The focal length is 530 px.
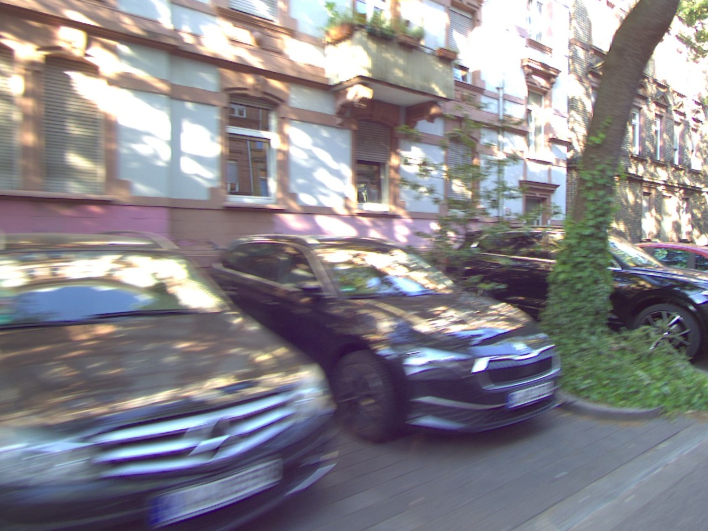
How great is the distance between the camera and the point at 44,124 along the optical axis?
342 inches

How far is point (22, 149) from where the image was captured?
8377 mm

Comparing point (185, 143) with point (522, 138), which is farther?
point (522, 138)

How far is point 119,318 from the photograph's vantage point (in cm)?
312

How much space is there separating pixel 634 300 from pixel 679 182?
21.6 meters

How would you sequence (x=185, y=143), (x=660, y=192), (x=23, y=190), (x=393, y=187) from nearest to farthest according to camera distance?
(x=23, y=190), (x=185, y=143), (x=393, y=187), (x=660, y=192)

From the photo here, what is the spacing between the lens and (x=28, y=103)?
8.36m

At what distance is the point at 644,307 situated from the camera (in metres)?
6.92

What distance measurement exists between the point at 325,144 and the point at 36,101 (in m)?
5.61

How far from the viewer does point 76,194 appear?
8747 millimetres

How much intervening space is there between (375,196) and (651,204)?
1481cm

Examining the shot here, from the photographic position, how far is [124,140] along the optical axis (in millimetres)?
9279

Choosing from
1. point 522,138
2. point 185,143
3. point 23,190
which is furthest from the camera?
point 522,138

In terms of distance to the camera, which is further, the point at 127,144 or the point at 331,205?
the point at 331,205

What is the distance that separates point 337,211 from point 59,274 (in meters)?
7.19

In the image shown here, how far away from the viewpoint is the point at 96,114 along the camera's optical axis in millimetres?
9140

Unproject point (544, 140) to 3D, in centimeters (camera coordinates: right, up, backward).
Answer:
(647, 410, -1745)

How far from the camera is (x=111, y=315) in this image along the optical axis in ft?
10.5

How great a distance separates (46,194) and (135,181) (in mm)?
1401

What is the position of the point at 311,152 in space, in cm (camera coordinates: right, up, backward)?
(-96, 245, -1176)

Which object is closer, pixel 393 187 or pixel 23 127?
pixel 23 127

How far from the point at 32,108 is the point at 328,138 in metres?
5.76

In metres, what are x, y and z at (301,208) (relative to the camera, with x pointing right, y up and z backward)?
(-1.16, 1.22, -11.64)
